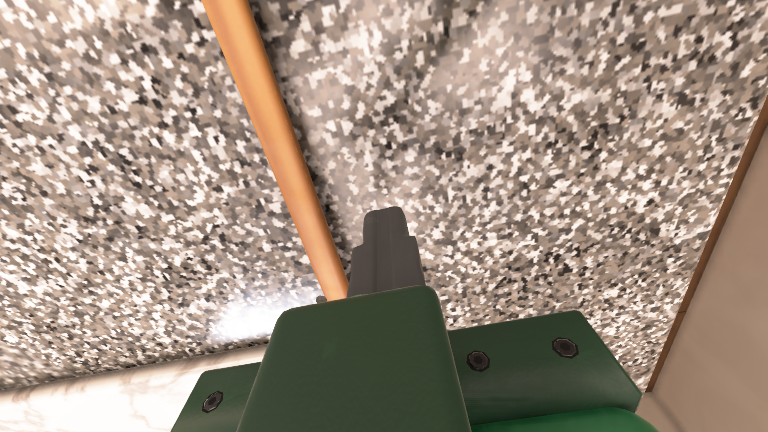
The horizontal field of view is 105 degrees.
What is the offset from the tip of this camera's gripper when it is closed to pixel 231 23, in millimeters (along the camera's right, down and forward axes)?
(-74, -98, -20)

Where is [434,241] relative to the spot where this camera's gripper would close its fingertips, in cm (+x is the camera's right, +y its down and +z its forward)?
(3.7, 1.2, 7.0)

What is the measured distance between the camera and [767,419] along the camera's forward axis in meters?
1.115

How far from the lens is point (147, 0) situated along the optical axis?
0.148 meters

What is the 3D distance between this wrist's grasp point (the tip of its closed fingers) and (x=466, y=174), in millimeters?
77

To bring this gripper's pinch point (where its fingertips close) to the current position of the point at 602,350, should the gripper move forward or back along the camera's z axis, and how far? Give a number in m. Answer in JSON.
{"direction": "back", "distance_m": 0.099}

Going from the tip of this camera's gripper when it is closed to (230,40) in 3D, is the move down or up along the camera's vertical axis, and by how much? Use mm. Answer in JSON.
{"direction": "up", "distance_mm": 92}

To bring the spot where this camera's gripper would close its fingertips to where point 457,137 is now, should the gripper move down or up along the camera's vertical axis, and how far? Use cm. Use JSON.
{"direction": "up", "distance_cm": 5.8}

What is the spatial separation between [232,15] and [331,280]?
0.526 feet

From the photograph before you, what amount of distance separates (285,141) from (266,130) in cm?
1.1

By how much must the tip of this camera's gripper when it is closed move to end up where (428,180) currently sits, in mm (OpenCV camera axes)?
(28, -32, 44)

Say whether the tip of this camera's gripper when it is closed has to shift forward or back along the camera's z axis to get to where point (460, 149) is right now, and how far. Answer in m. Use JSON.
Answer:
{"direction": "forward", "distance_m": 0.033}

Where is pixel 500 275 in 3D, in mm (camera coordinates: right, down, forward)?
(98, 50, 247)

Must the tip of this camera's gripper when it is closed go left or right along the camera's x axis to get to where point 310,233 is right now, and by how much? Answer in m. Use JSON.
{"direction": "left", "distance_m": 0.050}

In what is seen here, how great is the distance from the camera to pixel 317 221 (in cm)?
18.8

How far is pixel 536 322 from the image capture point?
67 mm

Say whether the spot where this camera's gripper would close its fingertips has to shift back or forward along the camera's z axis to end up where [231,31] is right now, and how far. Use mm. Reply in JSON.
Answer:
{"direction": "back", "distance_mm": 18}

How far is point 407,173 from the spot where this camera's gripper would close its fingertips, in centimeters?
5.6

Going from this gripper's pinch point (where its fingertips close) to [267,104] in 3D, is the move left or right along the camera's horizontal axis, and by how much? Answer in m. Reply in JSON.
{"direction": "left", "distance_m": 0.064}
